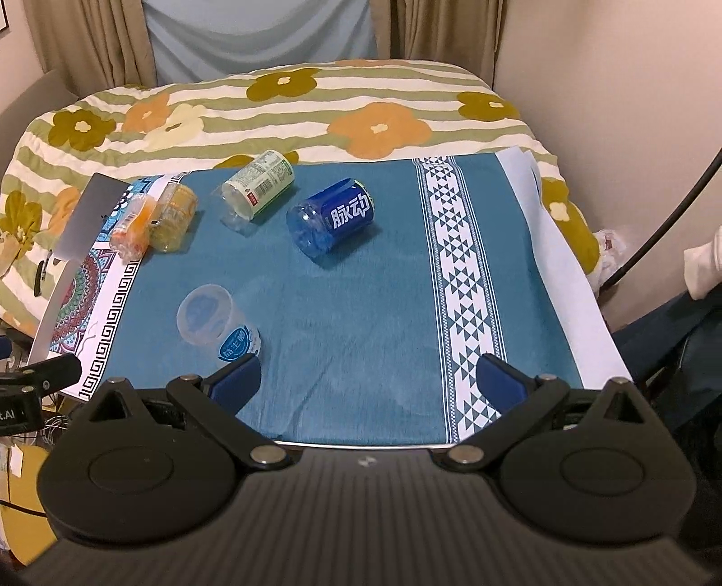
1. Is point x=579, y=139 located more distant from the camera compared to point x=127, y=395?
Yep.
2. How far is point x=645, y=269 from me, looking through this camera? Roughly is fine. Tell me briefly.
Along the camera's viewing axis, point x=645, y=269 is 63 centimetres out.
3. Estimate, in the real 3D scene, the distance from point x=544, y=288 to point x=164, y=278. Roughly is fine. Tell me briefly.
Between point x=544, y=288 and point x=164, y=278, the distance is 47 centimetres.
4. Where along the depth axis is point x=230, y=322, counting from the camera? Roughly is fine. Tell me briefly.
In this image, the depth of point x=230, y=322 is roughly 27 centimetres.
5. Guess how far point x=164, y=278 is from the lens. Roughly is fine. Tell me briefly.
The depth of point x=164, y=278 is 38 centimetres.
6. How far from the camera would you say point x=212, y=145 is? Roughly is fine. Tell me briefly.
The camera sees point x=212, y=145 at a depth of 87 centimetres.
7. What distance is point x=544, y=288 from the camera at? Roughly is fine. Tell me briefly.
Point x=544, y=288 sits 36 centimetres from the camera.
